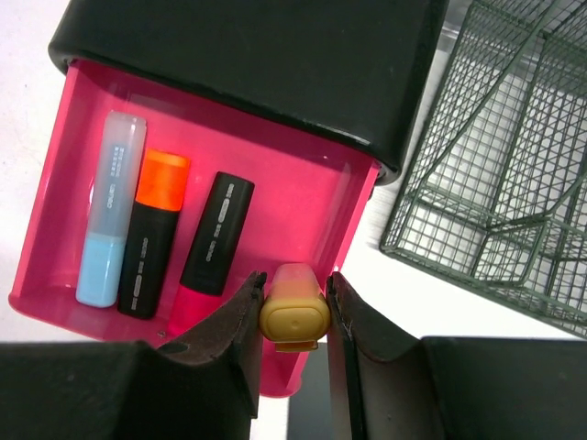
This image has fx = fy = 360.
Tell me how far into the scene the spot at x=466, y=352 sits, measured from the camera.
around 3.3 centimeters

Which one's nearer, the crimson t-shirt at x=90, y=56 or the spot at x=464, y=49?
I can't spot any crimson t-shirt.

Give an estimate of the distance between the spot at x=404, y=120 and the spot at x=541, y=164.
around 27.7 centimeters

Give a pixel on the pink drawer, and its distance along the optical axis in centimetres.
x=307, y=196, 21.9 centimeters

